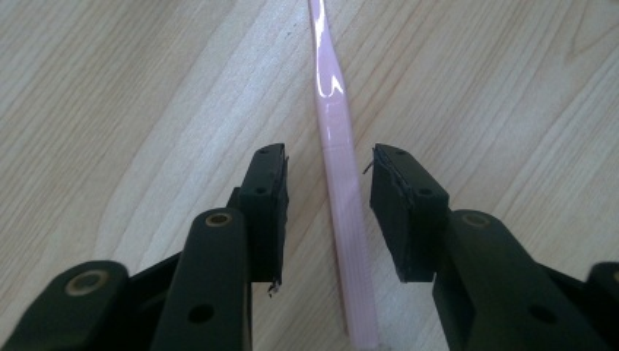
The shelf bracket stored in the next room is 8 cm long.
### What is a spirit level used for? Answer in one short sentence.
A spirit level is used to check whether a surface is perfectly horizontal or vertical.

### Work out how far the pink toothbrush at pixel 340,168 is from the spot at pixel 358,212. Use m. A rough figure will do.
0.02 m

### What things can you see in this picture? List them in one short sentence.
I can see a long pink plastic handle, a light wood-grain surface and two black gripper fingers.

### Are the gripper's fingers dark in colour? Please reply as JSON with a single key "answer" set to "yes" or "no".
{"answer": "yes"}

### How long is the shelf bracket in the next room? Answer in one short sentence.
The shelf bracket is 8 cm long.

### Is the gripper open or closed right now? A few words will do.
It is open

